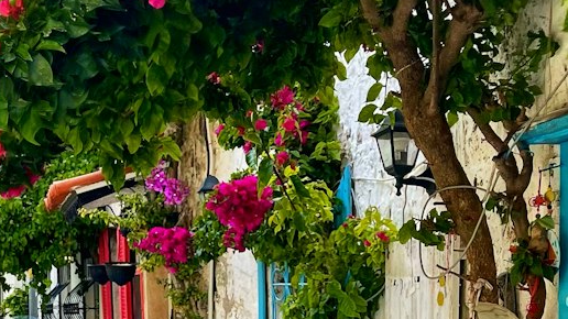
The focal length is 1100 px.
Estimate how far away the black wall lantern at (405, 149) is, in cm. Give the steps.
Edge pixels: (390, 112), (433, 195)
Real size ~ 32.4 cm
Size in pixels = sqrt((433 - 390)**2 + (195 - 112)**2) = 93 px
Distance = focal length * real size / size in pixels = 1100 * 32.4 / 93 = 383.2 cm
